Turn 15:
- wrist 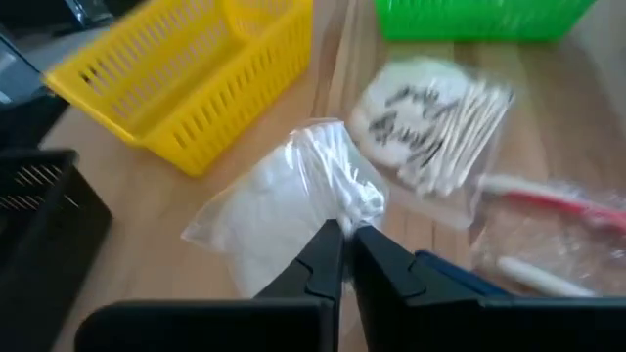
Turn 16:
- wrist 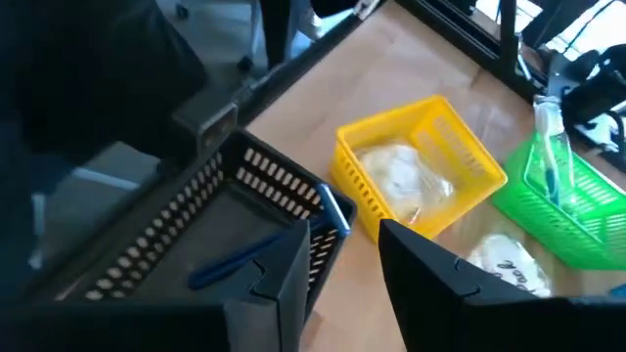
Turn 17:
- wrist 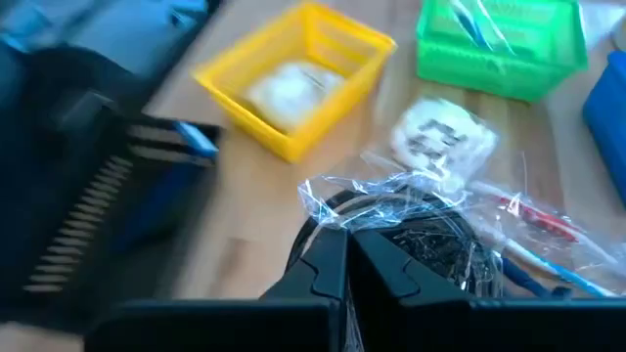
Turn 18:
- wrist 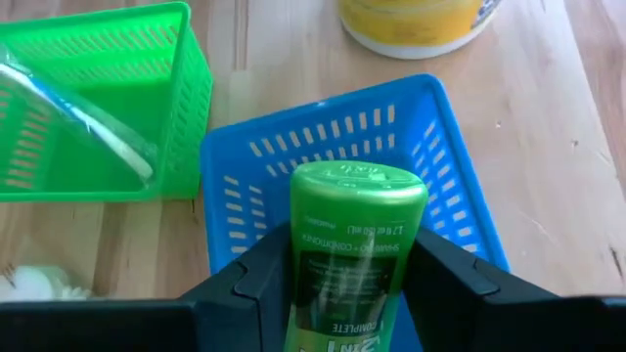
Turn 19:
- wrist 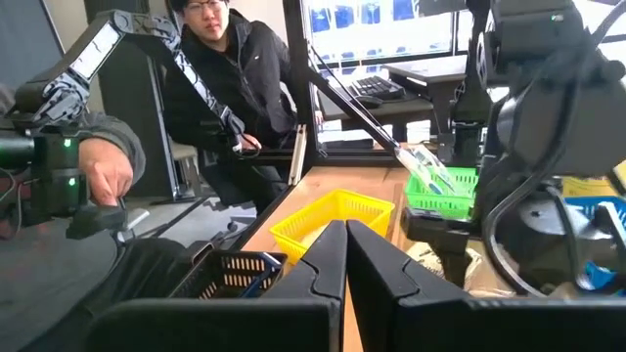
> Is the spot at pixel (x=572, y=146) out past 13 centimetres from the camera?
yes
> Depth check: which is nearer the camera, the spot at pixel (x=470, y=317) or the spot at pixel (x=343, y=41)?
spot at pixel (x=470, y=317)
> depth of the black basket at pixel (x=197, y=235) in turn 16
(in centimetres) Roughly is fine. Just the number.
24
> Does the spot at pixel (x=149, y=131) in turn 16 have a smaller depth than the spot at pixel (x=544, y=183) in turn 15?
no
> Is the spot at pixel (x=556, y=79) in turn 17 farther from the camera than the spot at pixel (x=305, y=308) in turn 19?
yes
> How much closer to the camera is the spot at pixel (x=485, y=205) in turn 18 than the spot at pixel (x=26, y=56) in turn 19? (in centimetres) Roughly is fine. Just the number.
146
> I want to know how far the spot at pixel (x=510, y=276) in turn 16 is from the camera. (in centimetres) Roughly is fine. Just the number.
30
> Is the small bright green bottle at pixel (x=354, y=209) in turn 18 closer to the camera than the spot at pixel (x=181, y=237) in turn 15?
yes
